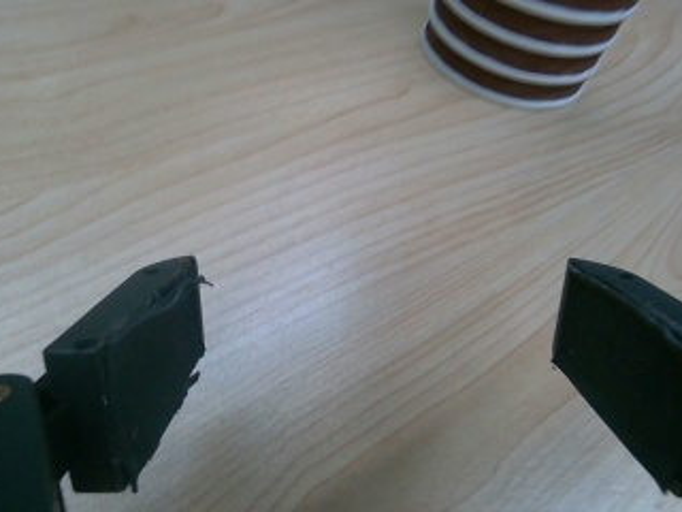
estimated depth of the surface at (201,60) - 203 mm
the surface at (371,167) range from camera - 180 mm
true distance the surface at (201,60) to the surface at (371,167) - 93 mm
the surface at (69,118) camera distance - 169 mm
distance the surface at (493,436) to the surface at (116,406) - 100 mm
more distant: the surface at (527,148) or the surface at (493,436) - The surface at (527,148)
